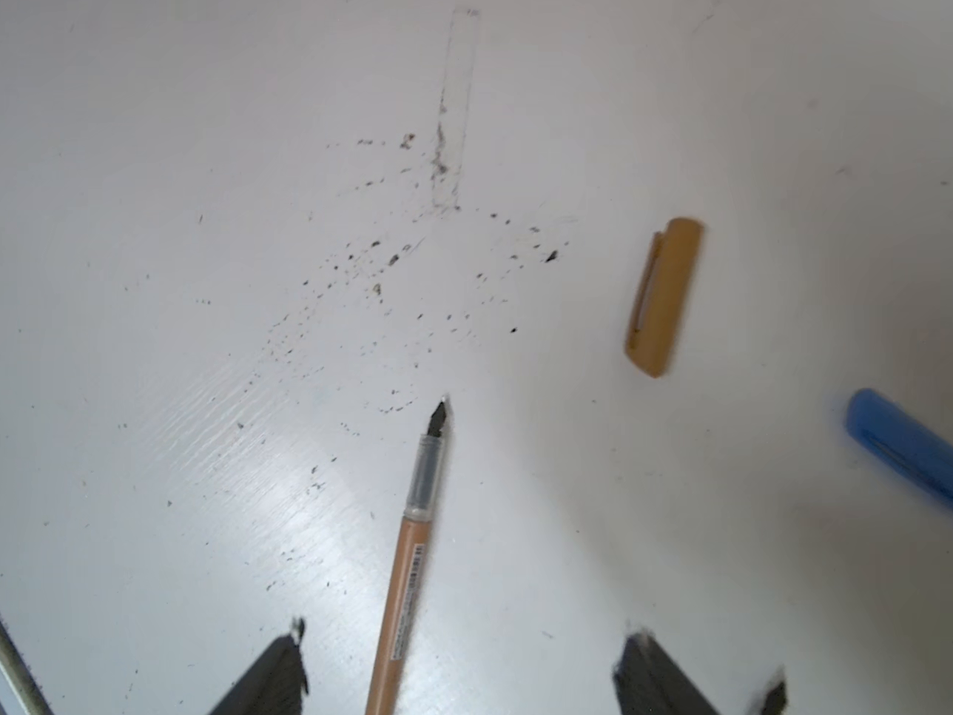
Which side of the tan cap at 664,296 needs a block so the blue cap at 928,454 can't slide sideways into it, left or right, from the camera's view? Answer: Right.
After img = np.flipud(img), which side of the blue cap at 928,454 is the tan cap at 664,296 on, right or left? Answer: Left.
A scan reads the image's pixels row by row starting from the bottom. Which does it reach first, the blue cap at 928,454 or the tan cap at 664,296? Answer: The blue cap.
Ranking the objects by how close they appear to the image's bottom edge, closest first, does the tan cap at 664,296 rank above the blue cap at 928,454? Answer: No.
